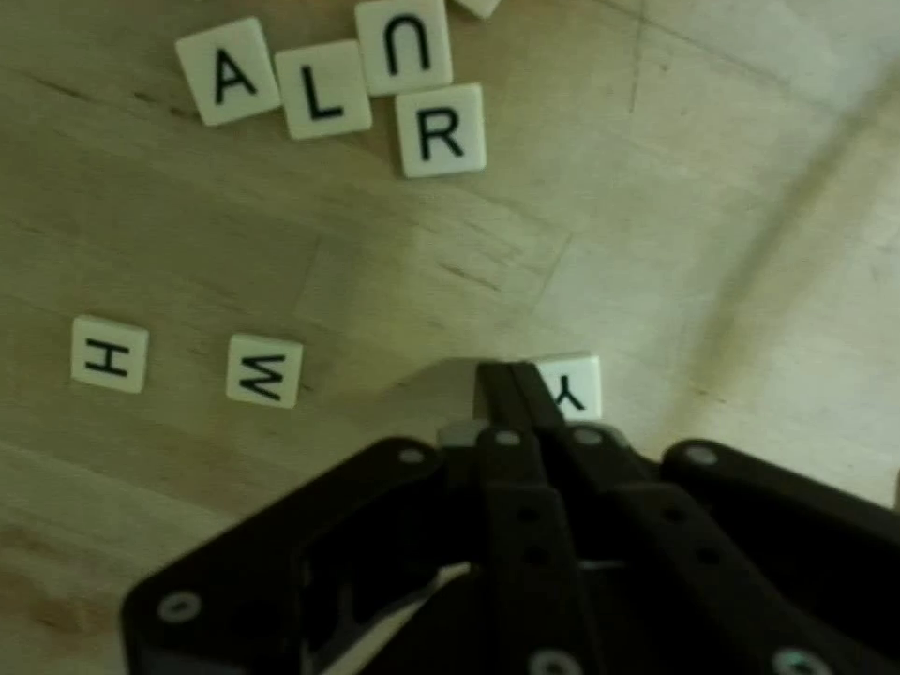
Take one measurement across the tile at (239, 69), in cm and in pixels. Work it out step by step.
Physical size: about 1.8 cm
Edge pixels: (189, 85), (269, 60)
Apparent size = sqrt((269 - 189)^2 + (85 - 60)^2) = 84 px
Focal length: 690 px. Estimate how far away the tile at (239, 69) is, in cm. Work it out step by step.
Distance from the camera = focal length * physical size / apparent size = 690 * 1.8 / 84 = 14.8 cm
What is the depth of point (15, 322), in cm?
18.2
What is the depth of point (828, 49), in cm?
14.4
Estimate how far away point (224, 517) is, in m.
0.207
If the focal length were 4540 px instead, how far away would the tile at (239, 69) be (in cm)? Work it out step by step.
Distance from the camera = focal length * physical size / apparent size = 4540 * 1.8 / 84 = 97.3 cm
